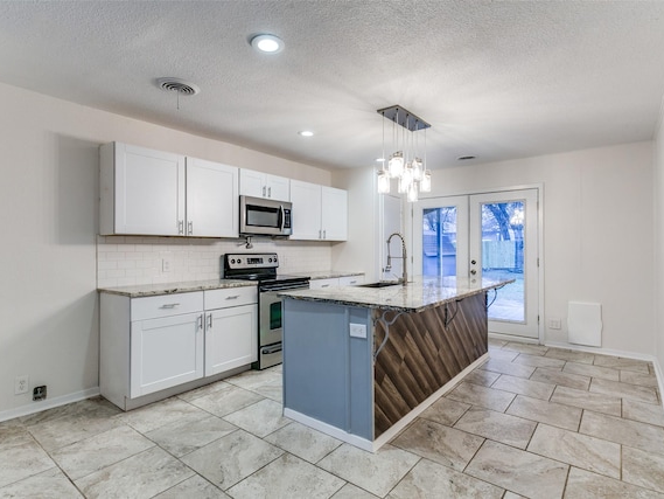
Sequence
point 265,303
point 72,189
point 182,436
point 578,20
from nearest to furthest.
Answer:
point 578,20, point 182,436, point 72,189, point 265,303

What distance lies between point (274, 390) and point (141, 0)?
2826 mm

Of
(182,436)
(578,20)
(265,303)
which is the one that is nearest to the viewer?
(578,20)

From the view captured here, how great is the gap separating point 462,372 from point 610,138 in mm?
2890

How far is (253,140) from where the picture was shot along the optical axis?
161 inches

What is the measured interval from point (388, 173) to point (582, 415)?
7.50ft

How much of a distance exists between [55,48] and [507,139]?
3.90m

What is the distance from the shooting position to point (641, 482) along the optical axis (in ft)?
6.52

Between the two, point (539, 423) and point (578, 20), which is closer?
point (578, 20)

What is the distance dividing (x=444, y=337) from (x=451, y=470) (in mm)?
1283

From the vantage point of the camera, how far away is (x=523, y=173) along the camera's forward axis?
16.0ft

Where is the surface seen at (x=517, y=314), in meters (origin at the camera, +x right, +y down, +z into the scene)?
(2.42, 0.85, 4.97)

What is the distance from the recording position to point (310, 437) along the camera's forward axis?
2.46 meters

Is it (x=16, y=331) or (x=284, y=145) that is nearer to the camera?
(x=16, y=331)

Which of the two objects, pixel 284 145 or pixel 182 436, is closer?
pixel 182 436

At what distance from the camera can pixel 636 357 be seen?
417cm

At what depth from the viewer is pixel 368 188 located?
5292 millimetres

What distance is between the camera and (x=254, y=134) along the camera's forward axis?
3876 mm

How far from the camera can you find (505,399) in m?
3.08

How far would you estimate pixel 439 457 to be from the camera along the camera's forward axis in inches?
87.5

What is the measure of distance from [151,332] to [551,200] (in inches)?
181

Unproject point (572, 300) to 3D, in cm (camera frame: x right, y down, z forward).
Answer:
(287, 61, 455)

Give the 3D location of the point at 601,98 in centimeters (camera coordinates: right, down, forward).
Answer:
(208, -116, 295)
